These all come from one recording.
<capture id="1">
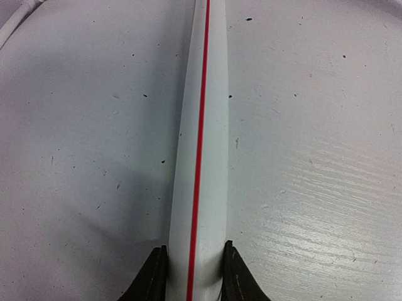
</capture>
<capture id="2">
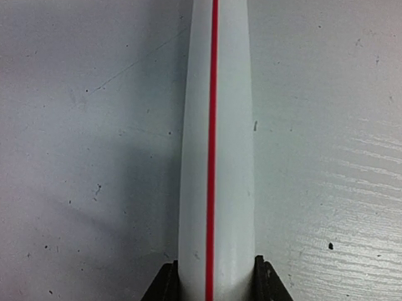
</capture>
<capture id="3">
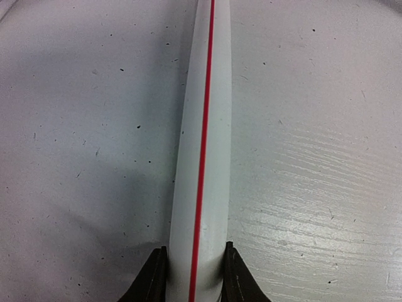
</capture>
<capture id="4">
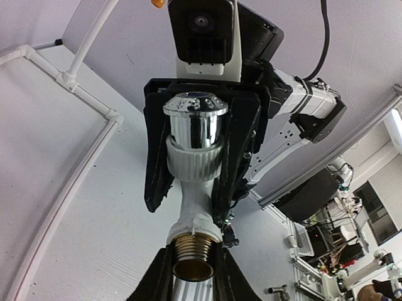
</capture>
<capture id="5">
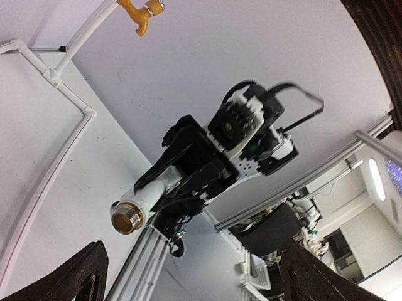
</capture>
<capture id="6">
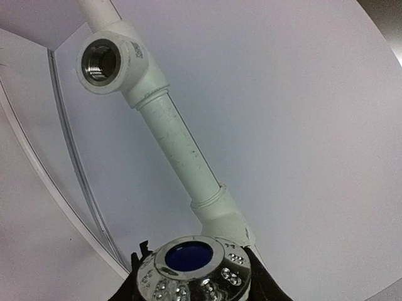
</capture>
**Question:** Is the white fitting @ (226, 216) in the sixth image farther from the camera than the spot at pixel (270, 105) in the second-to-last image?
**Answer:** No

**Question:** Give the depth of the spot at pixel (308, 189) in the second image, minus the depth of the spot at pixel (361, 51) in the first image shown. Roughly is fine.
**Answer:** -3 centimeters

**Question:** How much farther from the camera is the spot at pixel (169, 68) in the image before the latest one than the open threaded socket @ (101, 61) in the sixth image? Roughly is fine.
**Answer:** 60 centimeters

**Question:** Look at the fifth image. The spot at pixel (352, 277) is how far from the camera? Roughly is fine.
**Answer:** 311 centimeters

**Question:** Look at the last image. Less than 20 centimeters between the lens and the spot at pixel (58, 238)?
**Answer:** No

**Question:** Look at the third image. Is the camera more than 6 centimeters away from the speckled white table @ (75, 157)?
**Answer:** Yes

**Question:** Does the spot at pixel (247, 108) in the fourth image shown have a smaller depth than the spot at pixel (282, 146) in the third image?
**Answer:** No

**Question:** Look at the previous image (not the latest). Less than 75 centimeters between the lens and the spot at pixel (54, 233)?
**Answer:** Yes

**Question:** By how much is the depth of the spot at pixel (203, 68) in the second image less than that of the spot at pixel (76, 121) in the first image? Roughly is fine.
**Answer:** 3 centimeters

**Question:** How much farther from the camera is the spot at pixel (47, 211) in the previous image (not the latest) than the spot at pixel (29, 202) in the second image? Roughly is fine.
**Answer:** 25 centimeters

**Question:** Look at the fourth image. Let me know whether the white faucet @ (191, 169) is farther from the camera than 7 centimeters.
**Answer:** Yes

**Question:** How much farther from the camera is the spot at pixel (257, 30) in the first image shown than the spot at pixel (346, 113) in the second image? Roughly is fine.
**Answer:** 5 centimeters

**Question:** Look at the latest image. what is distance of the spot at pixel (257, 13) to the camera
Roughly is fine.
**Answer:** 47 centimeters

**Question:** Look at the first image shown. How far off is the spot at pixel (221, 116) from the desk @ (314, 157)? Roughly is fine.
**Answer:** 6 centimeters

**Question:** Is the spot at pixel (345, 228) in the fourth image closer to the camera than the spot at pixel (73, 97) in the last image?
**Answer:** No

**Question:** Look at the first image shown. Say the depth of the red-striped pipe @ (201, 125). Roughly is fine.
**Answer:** 12 centimeters

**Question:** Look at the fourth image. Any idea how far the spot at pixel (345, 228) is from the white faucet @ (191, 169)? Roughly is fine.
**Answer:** 436 centimeters

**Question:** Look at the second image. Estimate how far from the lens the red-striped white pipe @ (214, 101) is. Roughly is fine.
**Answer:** 11 centimeters

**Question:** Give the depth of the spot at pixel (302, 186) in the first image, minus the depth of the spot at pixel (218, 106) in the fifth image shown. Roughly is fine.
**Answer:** -63 centimeters

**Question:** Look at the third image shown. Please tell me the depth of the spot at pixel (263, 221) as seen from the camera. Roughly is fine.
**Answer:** 10 centimeters

